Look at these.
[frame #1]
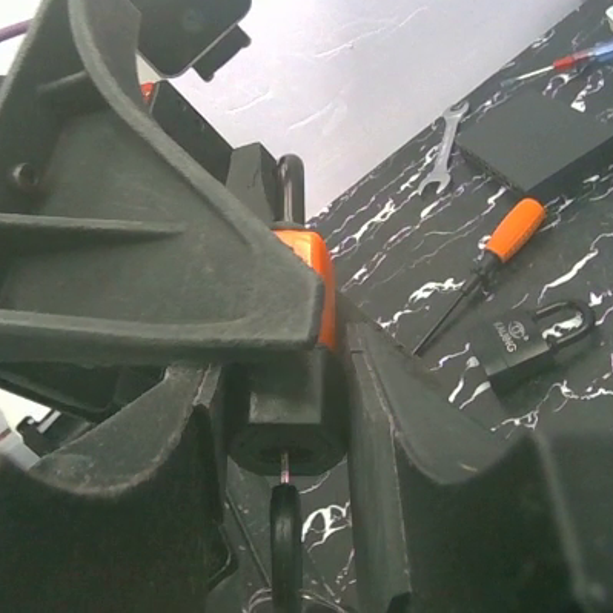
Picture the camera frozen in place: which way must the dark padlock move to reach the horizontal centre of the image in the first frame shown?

Left

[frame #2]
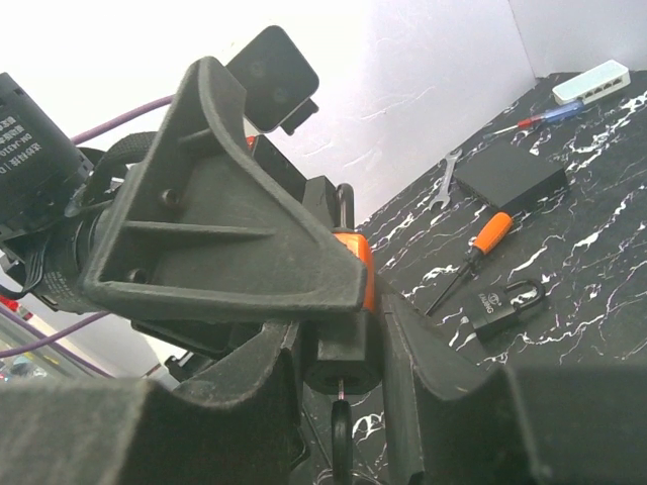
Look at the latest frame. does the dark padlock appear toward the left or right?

Right

